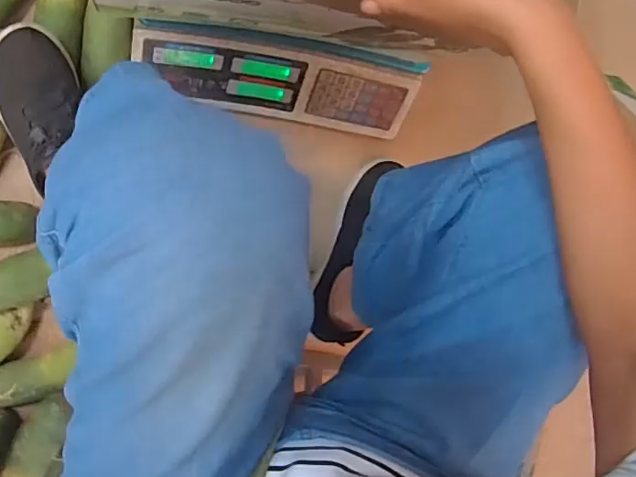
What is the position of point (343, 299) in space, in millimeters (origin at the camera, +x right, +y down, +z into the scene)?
(29, 66, 624)

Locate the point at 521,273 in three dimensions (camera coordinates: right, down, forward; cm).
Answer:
(13.8, 1.9, 36.0)

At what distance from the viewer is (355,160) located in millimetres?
712

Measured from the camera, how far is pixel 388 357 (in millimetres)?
439

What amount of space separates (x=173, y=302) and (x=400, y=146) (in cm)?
56.1

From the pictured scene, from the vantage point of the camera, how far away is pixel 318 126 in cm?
70.1

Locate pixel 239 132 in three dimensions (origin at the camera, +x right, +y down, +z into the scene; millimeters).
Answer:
(-31, -43, 226)

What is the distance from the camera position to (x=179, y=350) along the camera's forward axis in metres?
0.216

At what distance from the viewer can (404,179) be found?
0.575m

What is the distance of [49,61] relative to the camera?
0.518m

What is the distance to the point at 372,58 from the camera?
0.613 meters

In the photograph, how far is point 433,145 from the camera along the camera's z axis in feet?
2.368

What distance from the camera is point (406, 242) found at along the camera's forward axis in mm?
498
